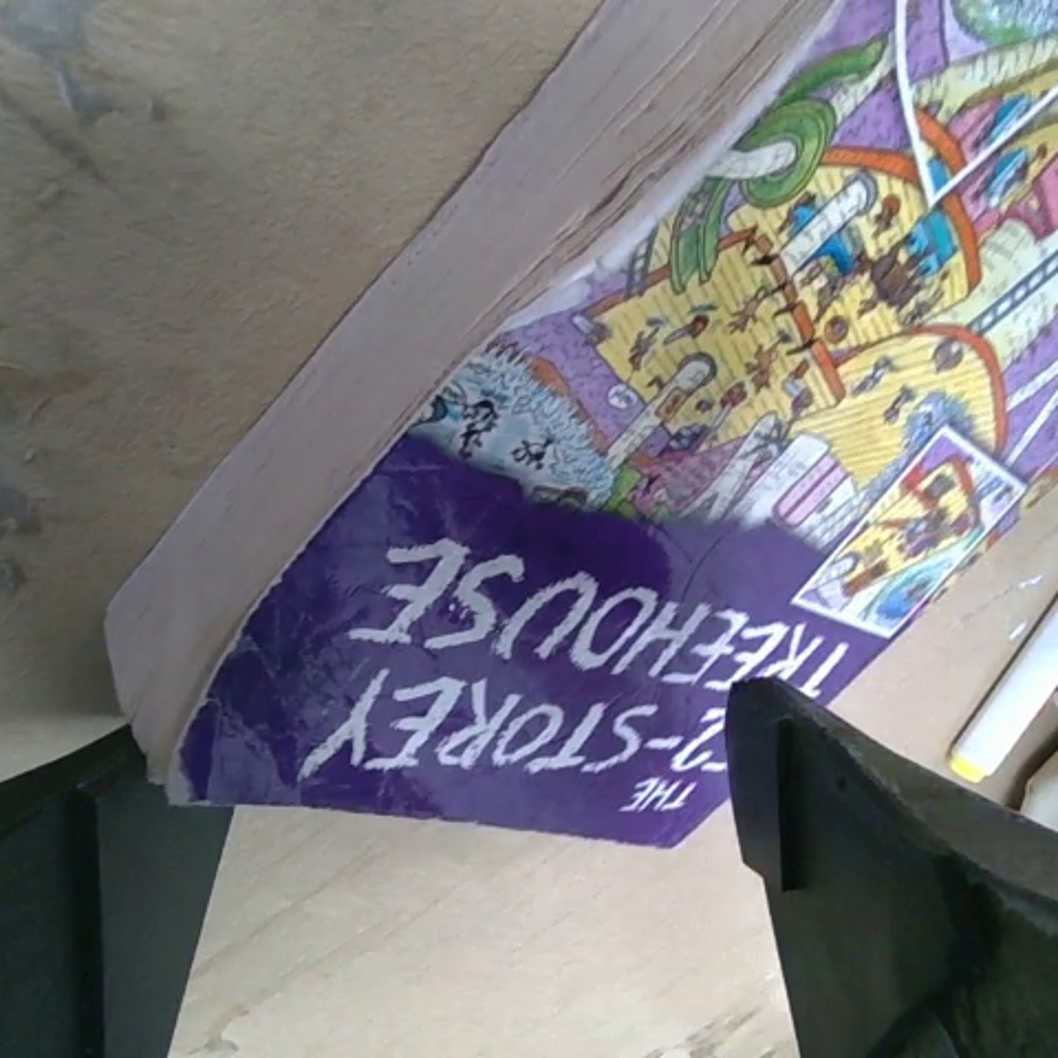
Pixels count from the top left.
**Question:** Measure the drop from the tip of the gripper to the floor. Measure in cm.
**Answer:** 2.0 centimeters.

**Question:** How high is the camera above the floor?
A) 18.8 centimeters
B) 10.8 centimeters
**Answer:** B

